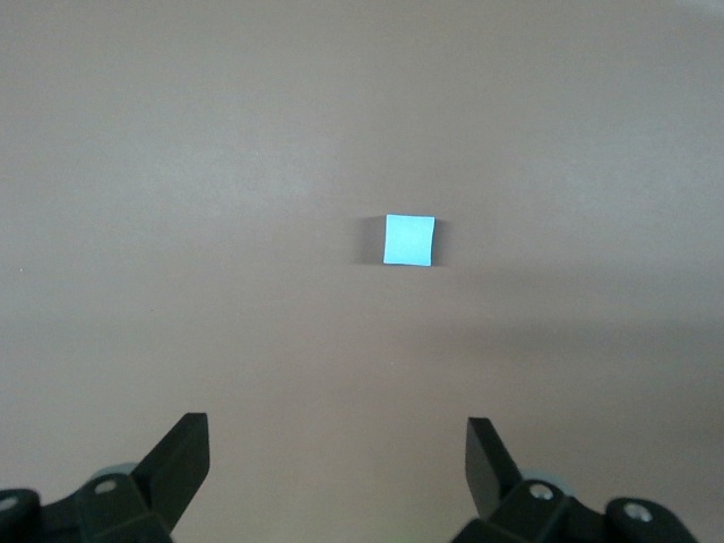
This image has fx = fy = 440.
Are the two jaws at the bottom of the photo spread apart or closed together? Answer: The two jaws are spread apart.
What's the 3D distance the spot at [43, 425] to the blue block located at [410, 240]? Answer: 61.6 cm.
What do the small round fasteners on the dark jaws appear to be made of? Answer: Metal
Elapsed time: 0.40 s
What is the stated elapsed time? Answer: 0.40 s
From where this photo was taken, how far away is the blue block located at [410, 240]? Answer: 54.9 cm.
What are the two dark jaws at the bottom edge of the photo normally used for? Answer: Gripping and holding objects
